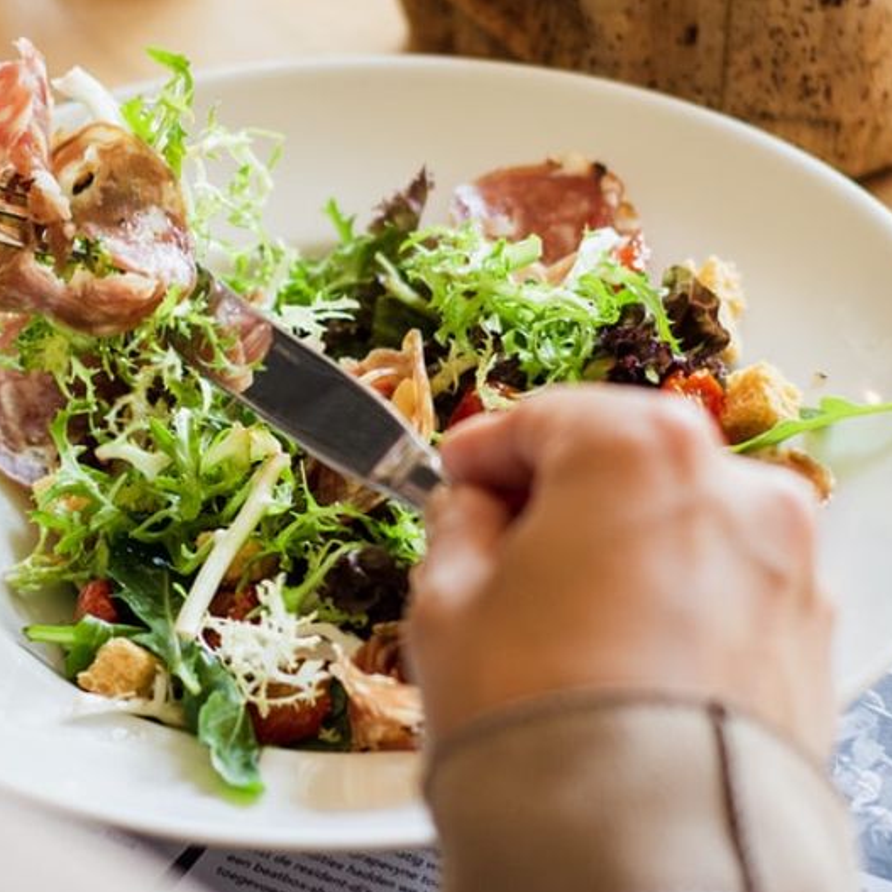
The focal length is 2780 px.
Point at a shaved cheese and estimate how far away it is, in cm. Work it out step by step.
Pixel: (229, 547)
Edge pixels: (178, 637), (281, 449)
Apparent span = sqrt((281 - 178)**2 + (637 - 449)**2) = 214 px
True span ~ 5.2 cm
Distance = focal length * true span / apparent span = 2780 * 5.2 / 214 = 67.6 cm
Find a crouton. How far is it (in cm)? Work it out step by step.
Pixel: (757, 401)
Edge pixels: (725, 429), (784, 378)
Apparent span = sqrt((784 - 725)**2 + (429 - 378)**2) = 78 px
True span ~ 2.0 cm
Distance = focal length * true span / apparent span = 2780 * 2.0 / 78 = 71.3 cm
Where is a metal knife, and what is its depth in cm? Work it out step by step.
Pixel: (320, 405)
Edge pixels: (203, 278), (430, 491)
Apparent span = sqrt((430 - 203)**2 + (491 - 278)**2) = 311 px
True span ~ 7.4 cm
Distance = focal length * true span / apparent span = 2780 * 7.4 / 311 = 66.1 cm
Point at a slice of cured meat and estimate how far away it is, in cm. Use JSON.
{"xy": [100, 224], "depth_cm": 67.6}
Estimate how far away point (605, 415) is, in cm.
52.3
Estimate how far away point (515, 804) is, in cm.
48.6
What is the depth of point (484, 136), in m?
0.803
